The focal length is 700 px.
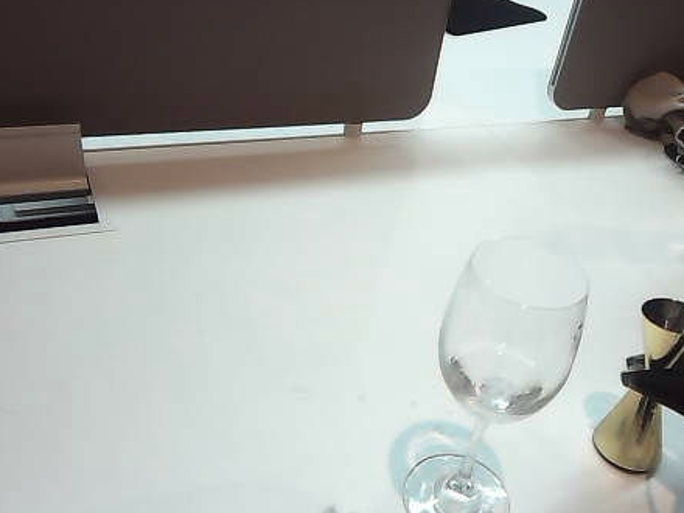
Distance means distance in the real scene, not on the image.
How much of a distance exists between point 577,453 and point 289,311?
268 mm

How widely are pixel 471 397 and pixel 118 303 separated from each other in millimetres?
352

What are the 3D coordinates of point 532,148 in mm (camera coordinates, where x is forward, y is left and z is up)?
(953, -261, 149)

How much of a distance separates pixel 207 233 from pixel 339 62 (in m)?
0.273

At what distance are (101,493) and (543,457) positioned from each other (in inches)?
12.21

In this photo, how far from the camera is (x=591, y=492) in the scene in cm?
50.0

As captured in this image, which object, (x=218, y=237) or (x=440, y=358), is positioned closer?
(x=440, y=358)

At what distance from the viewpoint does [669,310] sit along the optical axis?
18.95 inches

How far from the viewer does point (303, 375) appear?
22.36 inches

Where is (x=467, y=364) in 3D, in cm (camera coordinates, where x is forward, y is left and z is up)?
(36.7, -6.6, -5.7)

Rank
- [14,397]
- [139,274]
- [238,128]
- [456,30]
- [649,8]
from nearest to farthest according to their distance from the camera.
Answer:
[14,397] → [139,274] → [238,128] → [649,8] → [456,30]

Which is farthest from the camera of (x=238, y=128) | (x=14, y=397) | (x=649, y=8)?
(x=649, y=8)

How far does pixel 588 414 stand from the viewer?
563mm

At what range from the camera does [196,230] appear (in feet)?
2.341

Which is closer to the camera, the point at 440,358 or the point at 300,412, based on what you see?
the point at 440,358

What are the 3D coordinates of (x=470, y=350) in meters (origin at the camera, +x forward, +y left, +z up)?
(0.362, -0.067, -0.049)

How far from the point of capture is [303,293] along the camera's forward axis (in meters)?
0.651

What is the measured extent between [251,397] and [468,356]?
23.2 centimetres

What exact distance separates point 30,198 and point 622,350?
0.589m

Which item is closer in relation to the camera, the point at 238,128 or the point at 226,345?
the point at 226,345

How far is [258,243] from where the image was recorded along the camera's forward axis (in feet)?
2.320

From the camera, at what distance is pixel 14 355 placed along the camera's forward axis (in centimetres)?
55.7

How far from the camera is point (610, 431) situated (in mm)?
519
